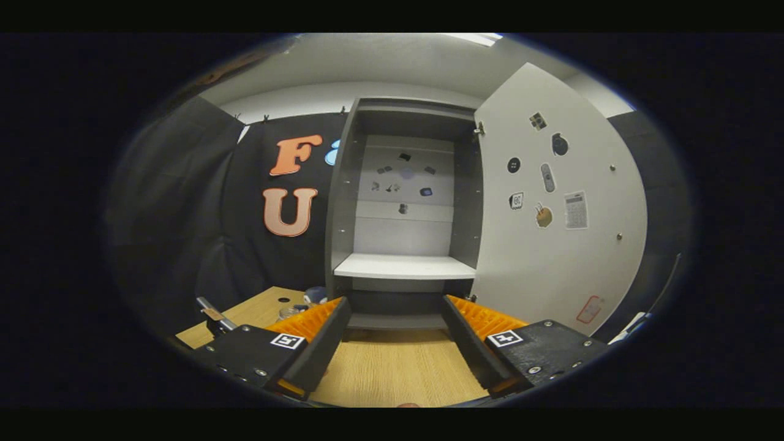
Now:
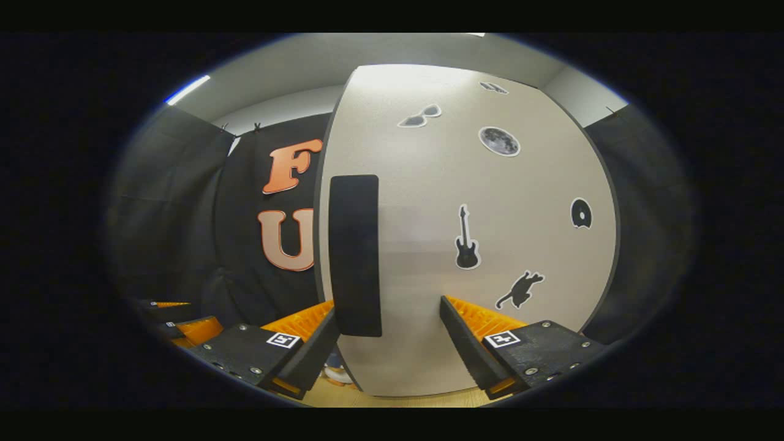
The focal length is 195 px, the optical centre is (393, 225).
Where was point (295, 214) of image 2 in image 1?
[295, 192]
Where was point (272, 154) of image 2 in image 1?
[279, 144]
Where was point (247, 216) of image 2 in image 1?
[253, 192]
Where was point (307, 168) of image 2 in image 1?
[308, 157]
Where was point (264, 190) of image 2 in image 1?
[271, 172]
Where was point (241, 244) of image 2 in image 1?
[244, 219]
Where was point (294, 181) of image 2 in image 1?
[296, 167]
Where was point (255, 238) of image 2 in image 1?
[258, 210]
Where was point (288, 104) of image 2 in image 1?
[293, 93]
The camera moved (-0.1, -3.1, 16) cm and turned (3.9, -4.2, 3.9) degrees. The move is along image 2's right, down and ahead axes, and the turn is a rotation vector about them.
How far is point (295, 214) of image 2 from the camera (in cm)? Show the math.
Match in image 1: (295, 192)
Lens distortion: too large to triangulate
Depth ≈ 78.1 cm
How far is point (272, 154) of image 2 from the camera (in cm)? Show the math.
Match in image 1: (279, 144)
Lens distortion: too large to triangulate
Depth ≈ 81.6 cm
